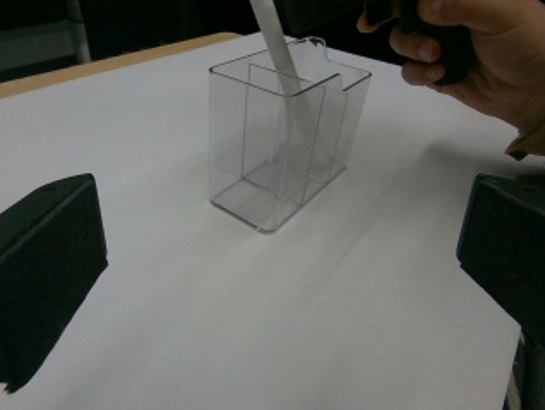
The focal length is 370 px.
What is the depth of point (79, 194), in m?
0.076
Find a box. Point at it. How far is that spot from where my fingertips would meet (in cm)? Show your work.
Where the fingertips would meet: pixel (286, 210), depth ≈ 11.2 cm
Box: pixel (280, 144), depth ≈ 22.4 cm
Forward = object depth − fingertip depth = 22.4 − 11.2 = 11.2 cm
Right of the fingertips ≈ 0.6 cm
Down from the fingertips ≈ -3.8 cm
Total distance = √(forward² + right² + down²) = √(11.2² + 0.6² + (-3.8)²) = 11.8 cm
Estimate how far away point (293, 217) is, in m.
0.283
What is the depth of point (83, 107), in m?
0.406
